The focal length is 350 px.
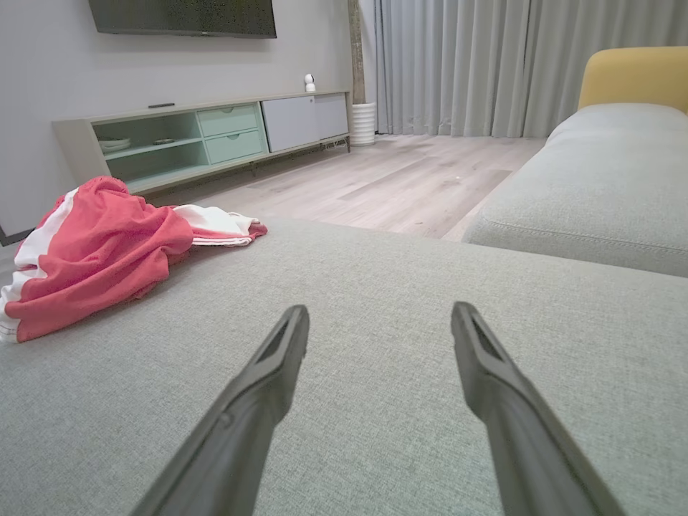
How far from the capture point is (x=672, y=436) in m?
0.159

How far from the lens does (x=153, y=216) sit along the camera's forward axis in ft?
1.312

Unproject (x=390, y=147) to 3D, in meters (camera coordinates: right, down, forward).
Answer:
(0.450, -1.043, 3.413)

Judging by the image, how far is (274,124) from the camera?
2.544 metres

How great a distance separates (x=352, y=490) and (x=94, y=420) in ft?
0.623

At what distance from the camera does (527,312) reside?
269 mm

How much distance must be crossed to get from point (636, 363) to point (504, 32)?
3900mm

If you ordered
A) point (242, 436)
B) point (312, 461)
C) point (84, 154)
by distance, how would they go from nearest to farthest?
point (242, 436) → point (312, 461) → point (84, 154)

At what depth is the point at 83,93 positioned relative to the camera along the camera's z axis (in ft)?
6.504

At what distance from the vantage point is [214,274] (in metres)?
0.406

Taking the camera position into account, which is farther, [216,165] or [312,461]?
[216,165]

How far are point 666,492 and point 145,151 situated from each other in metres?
2.299

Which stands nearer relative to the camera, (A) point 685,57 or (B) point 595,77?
(A) point 685,57

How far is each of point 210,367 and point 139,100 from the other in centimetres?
243.9

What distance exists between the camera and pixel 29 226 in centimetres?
189.3

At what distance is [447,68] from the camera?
364.2 centimetres

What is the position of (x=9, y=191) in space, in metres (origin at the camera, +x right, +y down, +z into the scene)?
(-1.626, -0.321, 1.813)

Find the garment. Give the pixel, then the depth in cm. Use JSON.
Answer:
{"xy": [102, 251], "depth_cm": 36.2}
